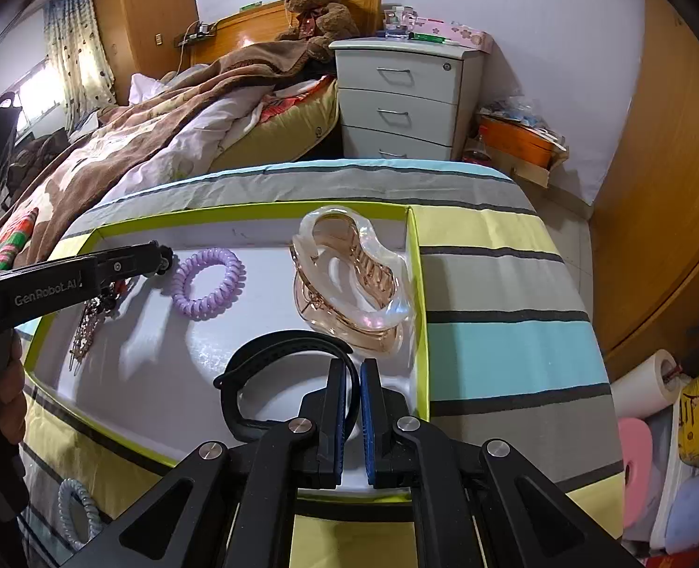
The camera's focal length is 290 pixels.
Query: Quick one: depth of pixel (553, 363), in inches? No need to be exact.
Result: ~5 in
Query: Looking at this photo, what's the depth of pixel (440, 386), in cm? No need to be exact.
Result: ~13 cm
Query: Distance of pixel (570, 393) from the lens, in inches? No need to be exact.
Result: ~5 in
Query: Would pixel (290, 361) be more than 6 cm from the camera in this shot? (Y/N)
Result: Y
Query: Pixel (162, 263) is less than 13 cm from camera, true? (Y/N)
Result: N
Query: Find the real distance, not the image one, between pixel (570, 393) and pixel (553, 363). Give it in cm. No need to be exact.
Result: ~2 cm
